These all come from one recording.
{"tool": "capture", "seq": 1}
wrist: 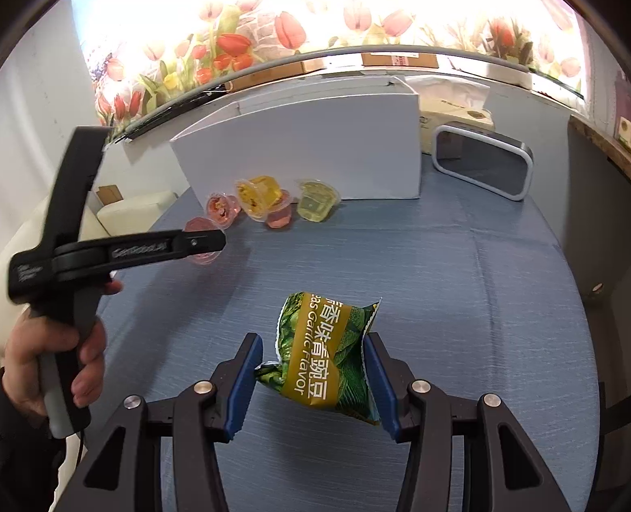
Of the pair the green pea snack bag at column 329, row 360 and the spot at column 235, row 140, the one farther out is the spot at column 235, row 140.
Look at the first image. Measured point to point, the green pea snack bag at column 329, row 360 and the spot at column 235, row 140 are 24cm apart.
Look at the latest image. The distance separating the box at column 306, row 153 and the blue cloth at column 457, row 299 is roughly 20cm.
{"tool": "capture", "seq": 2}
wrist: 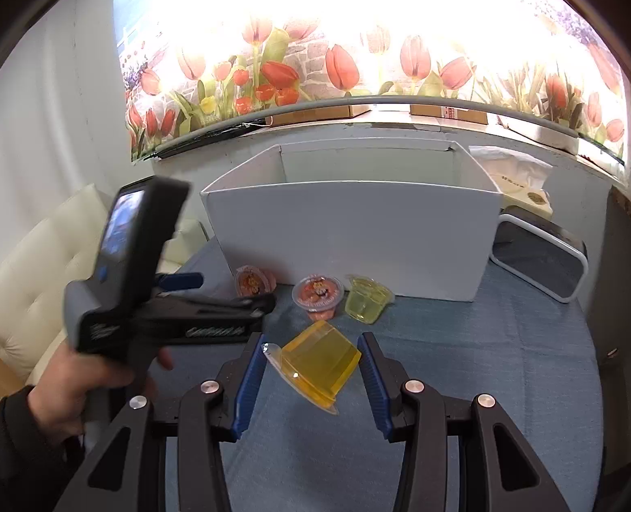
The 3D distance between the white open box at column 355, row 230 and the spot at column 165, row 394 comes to 24cm.
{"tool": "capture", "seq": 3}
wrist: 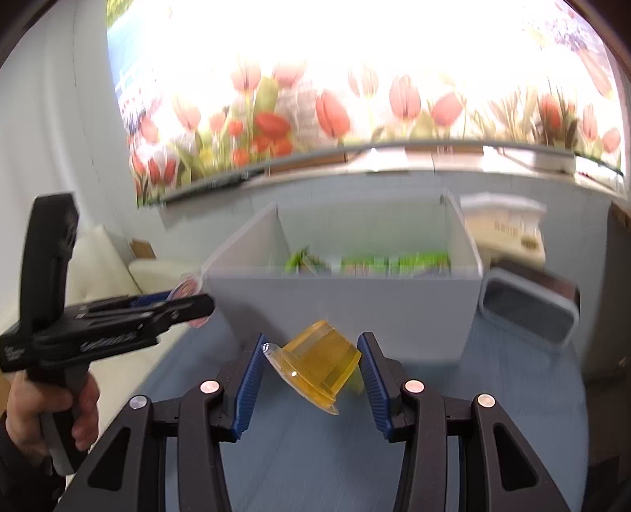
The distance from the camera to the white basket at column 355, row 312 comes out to 22cm.
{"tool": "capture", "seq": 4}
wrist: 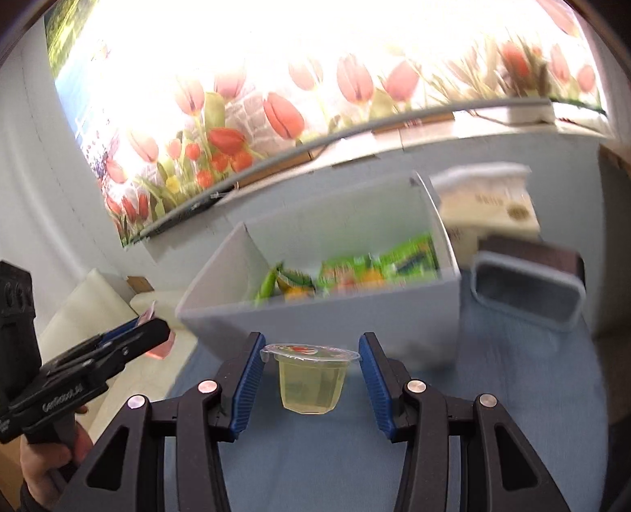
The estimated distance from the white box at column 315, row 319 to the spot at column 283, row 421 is 13cm.
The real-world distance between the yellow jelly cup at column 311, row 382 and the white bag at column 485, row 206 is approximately 27cm.
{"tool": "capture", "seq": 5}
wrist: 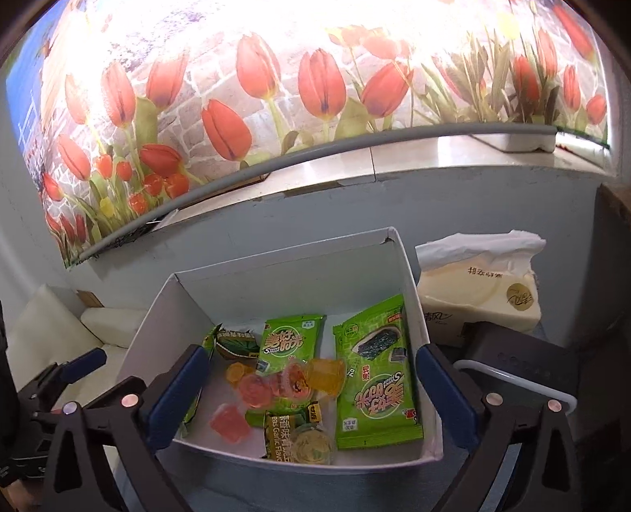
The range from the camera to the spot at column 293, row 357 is 26cm.
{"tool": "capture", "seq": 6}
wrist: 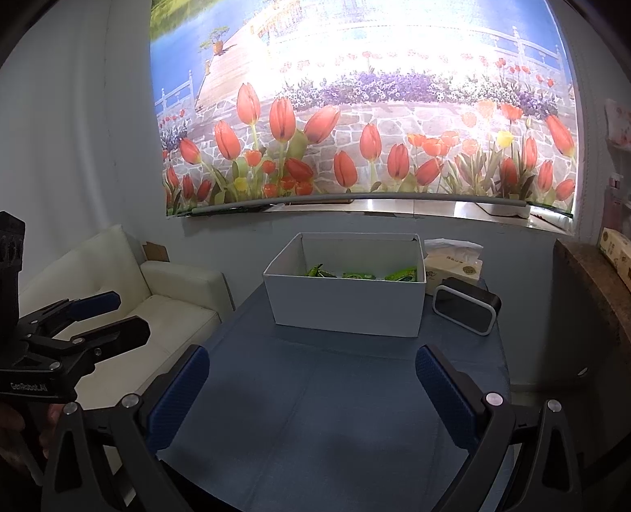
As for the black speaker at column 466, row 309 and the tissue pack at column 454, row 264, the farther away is the tissue pack.
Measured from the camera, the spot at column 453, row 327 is 41cm away.
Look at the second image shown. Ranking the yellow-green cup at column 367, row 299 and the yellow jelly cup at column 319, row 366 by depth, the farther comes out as the yellow-green cup.
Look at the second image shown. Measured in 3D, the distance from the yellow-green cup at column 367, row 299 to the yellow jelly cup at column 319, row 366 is 13cm.
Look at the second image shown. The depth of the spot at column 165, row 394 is 18cm.
